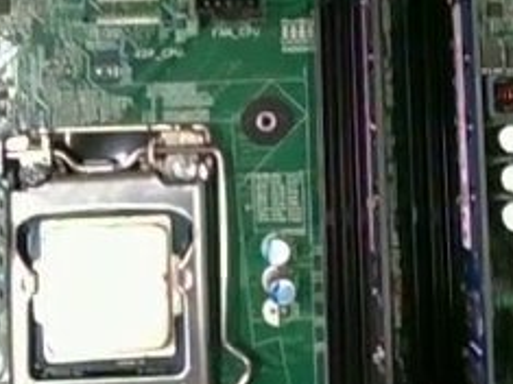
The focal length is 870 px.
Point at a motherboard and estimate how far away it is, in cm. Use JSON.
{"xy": [60, 232], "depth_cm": 20.0}
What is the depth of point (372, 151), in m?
0.205
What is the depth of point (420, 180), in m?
0.203
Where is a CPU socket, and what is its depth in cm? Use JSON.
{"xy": [118, 212], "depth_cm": 20.2}
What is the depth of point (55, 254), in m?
0.200
